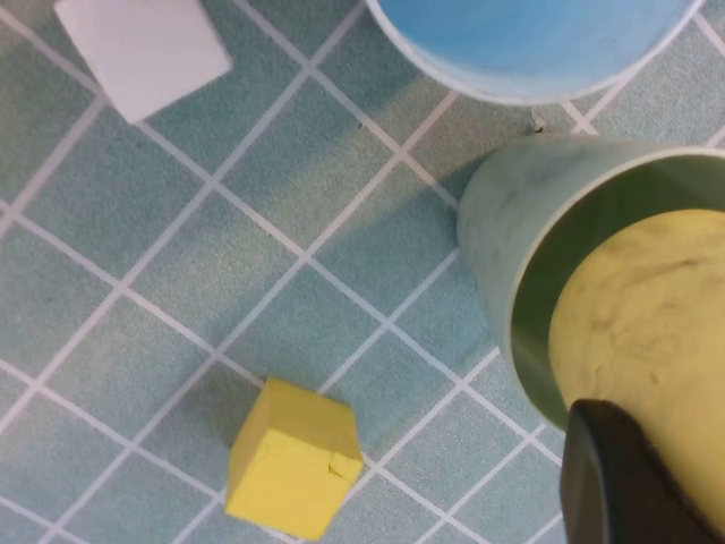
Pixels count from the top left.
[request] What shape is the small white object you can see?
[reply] The small white object is shaped like a cube.
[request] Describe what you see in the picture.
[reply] A yellow cup held near a dark gripper finger is over or inside a pale green cup, with a blue cup, a yellow block and a white block nearby on a blue-green surface with a grid of pale lines.
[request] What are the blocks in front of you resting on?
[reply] A blue-green surface with pale grid lines
[request] Please give distance of the spot at column 155, row 486 from the white cube at column 142, row 47.
[reply] 6.4 in
[request] what is distance of the white cube at column 142, row 47 to the camera
[reply] 7.3 in
[request] Is the spot at column 139, row 298 less than 20 in from the camera? Write 1 for yes and 0 for no.
[reply] 1
[request] Looking at this photo, what's the depth of the spot at column 351, row 175?
[reply] 9.3 in
